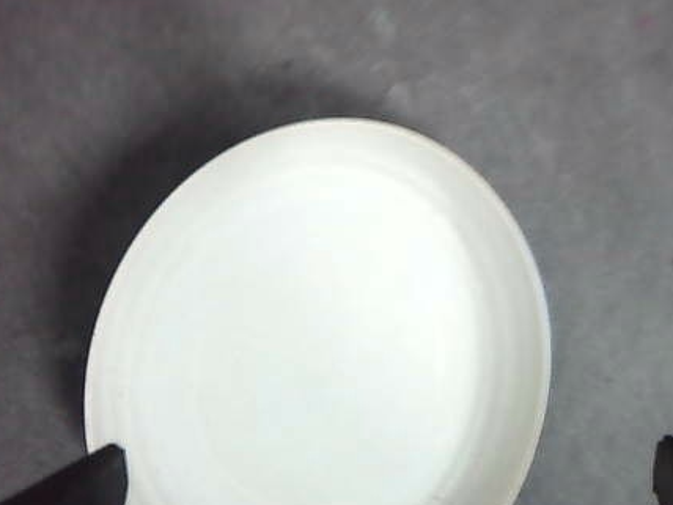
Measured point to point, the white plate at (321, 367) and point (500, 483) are 4 inches apart.
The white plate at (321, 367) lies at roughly 12 inches from the camera.
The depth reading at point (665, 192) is 15 inches.
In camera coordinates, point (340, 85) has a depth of 12 inches.
